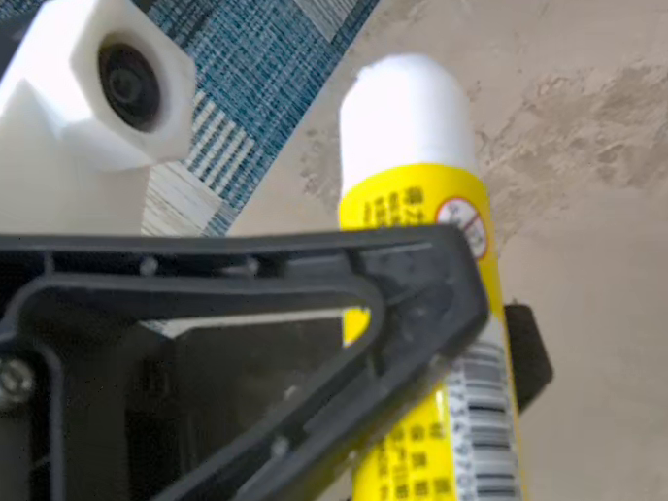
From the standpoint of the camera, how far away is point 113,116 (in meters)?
0.159

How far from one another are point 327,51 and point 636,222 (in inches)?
20.55

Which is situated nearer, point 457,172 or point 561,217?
point 457,172

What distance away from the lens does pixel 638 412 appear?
261mm

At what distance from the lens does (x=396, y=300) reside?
87 millimetres

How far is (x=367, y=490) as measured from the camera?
85 millimetres

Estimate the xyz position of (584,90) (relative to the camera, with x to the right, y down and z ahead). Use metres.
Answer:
(0.160, -0.094, 0.399)

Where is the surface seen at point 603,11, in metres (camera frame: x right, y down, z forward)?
(0.184, -0.151, 0.429)

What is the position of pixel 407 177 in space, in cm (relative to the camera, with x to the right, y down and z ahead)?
(1.2, -1.0, 10.0)

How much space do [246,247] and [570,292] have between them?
0.263 meters

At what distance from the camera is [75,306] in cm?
10.6

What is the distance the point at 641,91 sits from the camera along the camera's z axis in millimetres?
364

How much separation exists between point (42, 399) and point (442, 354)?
0.060 metres

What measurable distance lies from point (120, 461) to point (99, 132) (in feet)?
0.254

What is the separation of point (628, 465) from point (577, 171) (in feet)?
0.564

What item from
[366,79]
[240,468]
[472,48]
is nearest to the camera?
[240,468]

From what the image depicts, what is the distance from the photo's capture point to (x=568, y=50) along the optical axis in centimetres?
43.4

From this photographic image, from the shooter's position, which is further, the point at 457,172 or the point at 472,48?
the point at 472,48

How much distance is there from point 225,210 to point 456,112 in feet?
2.091

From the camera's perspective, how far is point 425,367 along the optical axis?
0.080m

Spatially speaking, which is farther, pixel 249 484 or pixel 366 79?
pixel 366 79

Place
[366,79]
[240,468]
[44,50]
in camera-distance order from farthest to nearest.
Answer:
1. [44,50]
2. [366,79]
3. [240,468]

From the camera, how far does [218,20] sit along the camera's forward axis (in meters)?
0.707
